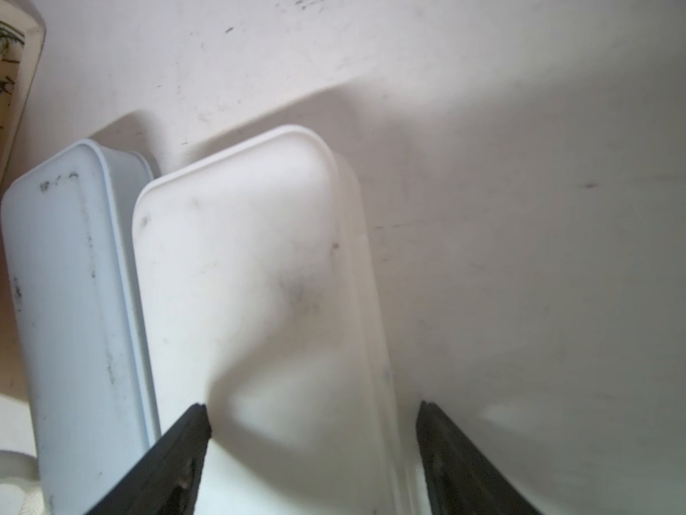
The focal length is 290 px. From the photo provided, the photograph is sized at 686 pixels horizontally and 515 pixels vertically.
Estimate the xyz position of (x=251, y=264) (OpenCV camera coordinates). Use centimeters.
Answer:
(-2.9, 0.2, 8.8)

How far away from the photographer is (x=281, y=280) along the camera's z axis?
3.39 inches

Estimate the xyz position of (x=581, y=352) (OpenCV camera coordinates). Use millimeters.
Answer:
(67, 25, 90)

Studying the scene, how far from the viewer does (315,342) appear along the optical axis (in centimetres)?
8.4

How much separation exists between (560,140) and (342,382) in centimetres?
8.9

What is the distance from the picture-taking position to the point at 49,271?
0.12m

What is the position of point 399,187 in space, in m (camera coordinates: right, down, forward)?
(0.019, -0.022, 0.101)

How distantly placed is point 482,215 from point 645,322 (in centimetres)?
4.7

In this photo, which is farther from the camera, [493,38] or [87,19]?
[87,19]

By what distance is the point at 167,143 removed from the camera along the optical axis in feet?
0.43

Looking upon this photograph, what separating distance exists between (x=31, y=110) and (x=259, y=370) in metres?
0.24

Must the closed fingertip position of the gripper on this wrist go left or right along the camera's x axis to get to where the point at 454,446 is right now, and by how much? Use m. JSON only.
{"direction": "right", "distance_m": 0.037}

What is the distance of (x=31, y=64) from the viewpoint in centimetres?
16.7

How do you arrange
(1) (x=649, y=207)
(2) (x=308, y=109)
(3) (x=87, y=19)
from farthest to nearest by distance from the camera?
(3) (x=87, y=19), (2) (x=308, y=109), (1) (x=649, y=207)

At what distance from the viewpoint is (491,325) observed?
0.315 ft

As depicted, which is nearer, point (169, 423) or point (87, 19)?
point (169, 423)

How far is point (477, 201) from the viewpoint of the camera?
3.74 inches

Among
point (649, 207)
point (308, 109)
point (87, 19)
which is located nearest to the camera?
point (649, 207)

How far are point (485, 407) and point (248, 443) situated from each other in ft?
0.25

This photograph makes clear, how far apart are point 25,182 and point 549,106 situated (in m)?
0.22

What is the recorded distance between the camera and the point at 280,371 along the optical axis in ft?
0.29

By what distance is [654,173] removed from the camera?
83 mm

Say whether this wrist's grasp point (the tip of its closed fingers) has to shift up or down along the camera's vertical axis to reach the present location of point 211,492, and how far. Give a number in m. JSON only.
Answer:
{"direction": "down", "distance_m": 0.026}

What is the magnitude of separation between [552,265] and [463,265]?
0.076 ft

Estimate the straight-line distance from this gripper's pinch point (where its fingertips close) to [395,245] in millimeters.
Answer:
61

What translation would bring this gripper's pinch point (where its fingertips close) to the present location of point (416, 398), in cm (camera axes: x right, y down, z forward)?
(3.4, -0.4, 0.9)
